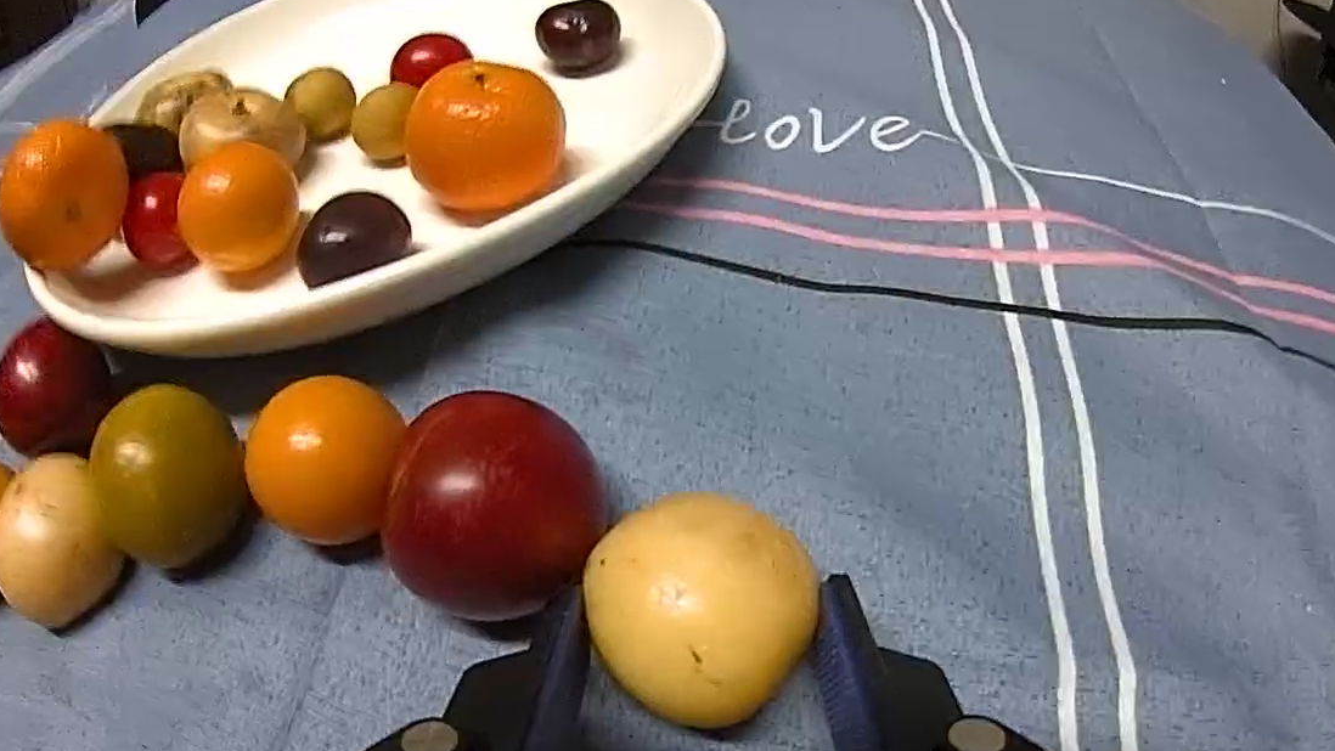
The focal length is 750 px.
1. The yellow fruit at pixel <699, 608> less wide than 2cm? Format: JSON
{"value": false}
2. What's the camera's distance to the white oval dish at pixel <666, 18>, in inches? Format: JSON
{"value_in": 9.8}
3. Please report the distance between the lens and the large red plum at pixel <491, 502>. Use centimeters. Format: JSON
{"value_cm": 11.4}
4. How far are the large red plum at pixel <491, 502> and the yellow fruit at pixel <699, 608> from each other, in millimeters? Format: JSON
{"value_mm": 36}
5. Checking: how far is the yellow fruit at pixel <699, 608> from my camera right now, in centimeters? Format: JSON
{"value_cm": 10.7}
